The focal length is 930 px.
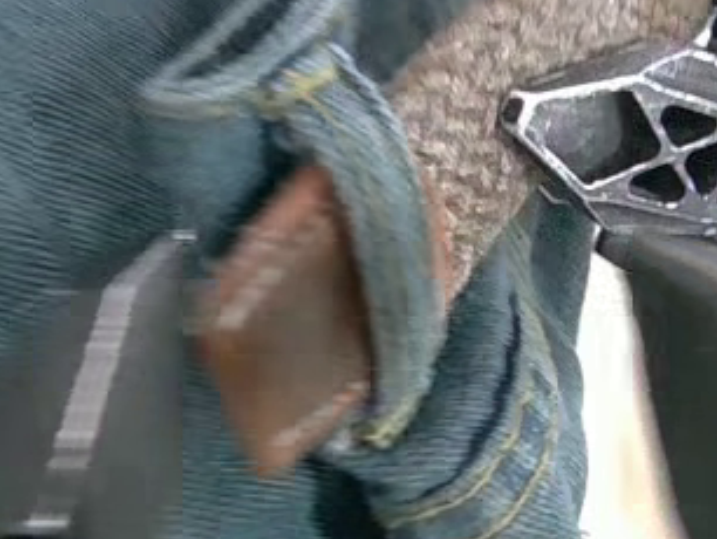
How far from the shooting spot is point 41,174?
0.115 metres

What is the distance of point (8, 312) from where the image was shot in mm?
110

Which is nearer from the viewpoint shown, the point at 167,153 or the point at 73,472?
the point at 73,472

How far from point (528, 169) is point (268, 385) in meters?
0.048

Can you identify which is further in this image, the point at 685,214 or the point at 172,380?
the point at 685,214

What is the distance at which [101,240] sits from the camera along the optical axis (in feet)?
0.389

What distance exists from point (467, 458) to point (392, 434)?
16 millimetres

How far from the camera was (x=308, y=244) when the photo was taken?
107 mm

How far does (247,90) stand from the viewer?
0.376 feet

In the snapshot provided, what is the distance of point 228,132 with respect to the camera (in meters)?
0.119

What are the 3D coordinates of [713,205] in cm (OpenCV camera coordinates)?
(5.8, -1.1, 15.2)

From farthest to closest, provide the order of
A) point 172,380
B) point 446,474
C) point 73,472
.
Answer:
point 446,474 → point 172,380 → point 73,472

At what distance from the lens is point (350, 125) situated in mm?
109

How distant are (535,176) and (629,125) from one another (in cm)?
1.6

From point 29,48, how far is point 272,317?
49 millimetres

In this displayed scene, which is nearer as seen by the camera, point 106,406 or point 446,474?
point 106,406

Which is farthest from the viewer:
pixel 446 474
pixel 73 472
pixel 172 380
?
pixel 446 474

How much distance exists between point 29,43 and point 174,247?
36mm

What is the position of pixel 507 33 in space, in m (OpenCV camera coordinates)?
(0.020, -0.032, 0.123)

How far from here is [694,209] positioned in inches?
5.91

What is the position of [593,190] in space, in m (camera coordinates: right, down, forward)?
(0.034, -0.011, 0.134)

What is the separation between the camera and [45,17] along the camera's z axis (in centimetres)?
12.0
